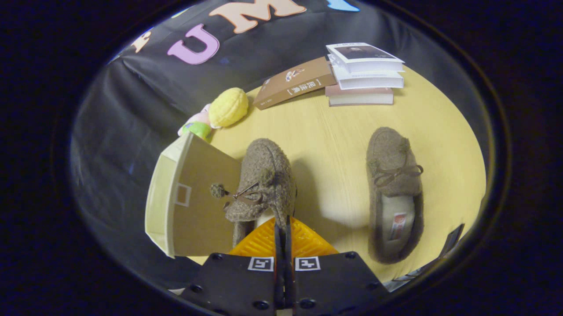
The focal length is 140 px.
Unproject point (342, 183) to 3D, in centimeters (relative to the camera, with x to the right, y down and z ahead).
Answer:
(10.6, 4.2, 24.8)

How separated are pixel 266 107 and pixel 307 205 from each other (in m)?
0.359

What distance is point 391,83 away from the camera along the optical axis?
0.705 ft

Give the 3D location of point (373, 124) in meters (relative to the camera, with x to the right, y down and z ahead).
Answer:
(0.191, -0.096, 0.259)

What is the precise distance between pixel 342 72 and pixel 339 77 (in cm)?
3.1

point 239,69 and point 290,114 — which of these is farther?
point 239,69

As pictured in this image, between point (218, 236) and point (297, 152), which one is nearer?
point (218, 236)

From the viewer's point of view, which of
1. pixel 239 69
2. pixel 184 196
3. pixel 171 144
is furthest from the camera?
pixel 239 69

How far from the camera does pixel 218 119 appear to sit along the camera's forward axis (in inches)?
17.02

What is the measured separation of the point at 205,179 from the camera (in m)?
0.251

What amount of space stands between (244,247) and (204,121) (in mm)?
574

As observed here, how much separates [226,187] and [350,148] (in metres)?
0.279

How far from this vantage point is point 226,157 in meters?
0.320

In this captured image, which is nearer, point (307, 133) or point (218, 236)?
point (218, 236)

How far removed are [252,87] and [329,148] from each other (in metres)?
0.678

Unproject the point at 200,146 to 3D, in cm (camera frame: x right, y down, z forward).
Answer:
(-17.1, -4.0, 25.7)

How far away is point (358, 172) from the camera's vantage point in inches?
9.52

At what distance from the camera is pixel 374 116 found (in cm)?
26.4

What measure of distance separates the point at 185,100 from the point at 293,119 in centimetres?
84.6

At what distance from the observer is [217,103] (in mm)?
427

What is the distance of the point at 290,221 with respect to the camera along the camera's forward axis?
0.124 m

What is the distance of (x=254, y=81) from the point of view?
66.2cm

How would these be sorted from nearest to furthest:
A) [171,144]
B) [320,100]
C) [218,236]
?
[218,236]
[171,144]
[320,100]
